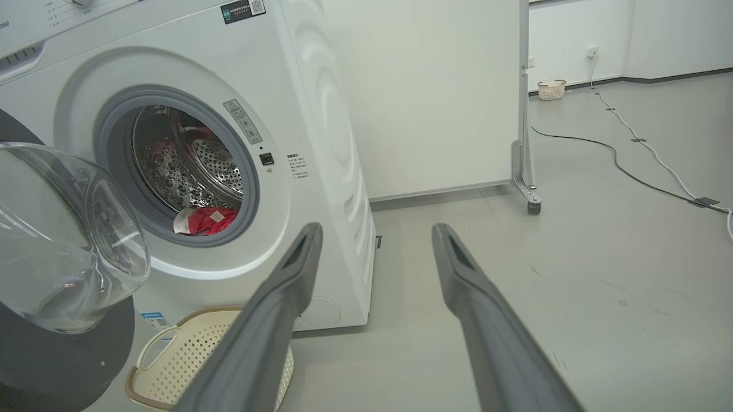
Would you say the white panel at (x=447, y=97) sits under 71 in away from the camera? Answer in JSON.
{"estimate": true}
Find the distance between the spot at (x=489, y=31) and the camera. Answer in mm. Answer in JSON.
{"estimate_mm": 798}
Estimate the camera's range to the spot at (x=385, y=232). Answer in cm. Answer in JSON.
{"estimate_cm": 106.4}
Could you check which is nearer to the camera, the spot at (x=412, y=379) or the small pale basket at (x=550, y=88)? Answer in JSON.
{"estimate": "spot at (x=412, y=379)"}
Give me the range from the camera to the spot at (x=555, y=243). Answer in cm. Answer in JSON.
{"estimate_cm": 77.5}
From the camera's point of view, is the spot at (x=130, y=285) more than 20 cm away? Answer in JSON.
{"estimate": true}
